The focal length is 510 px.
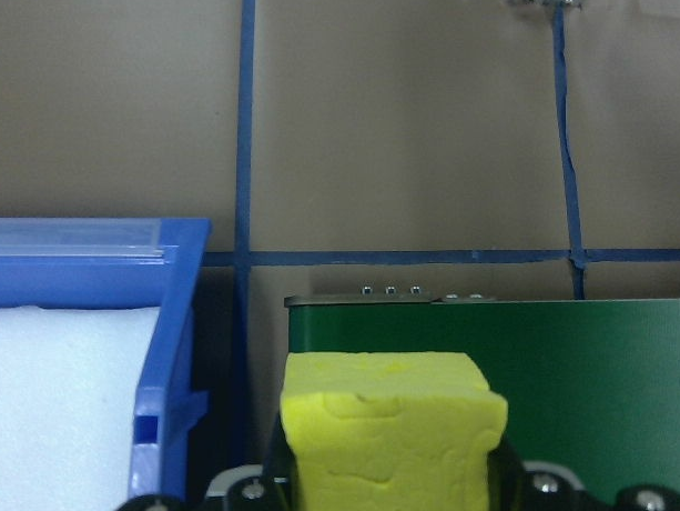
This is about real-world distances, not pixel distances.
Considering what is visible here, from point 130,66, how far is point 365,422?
1.120 feet

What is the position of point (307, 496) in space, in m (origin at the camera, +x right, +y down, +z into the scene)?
(-0.008, 0.059, 0.127)

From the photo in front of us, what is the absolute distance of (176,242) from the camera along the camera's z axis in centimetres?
28.6

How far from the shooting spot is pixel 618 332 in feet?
0.966

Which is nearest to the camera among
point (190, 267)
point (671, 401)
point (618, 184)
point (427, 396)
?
point (427, 396)

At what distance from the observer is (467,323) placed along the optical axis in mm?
286

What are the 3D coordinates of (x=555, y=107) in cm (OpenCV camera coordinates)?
(16.7, -11.5, 39.8)

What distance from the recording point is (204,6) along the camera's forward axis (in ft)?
1.266

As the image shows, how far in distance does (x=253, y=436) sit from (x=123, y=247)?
144mm

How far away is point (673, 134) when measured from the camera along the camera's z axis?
0.403 m

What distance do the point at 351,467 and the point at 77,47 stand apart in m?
0.370

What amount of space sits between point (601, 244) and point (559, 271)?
40 mm

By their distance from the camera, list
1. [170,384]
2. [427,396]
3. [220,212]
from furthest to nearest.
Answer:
[220,212], [170,384], [427,396]

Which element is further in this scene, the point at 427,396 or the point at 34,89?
the point at 34,89

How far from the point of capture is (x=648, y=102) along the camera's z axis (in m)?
0.407

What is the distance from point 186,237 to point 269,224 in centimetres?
7.8

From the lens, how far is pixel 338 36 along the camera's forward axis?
15.42 inches

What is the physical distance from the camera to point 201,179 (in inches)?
14.18

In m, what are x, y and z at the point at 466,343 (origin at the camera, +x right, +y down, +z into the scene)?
(0.070, 0.049, 0.284)

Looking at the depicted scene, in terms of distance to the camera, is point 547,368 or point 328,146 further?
point 328,146

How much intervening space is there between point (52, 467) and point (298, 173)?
0.234 m

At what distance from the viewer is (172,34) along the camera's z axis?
14.92 inches

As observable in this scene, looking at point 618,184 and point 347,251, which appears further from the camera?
point 618,184
